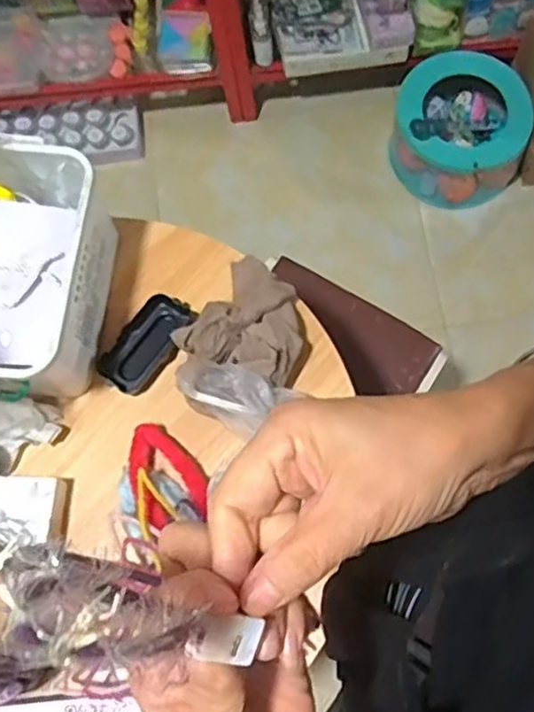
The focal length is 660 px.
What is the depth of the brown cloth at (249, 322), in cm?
68.7
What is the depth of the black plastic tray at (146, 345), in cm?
70.3
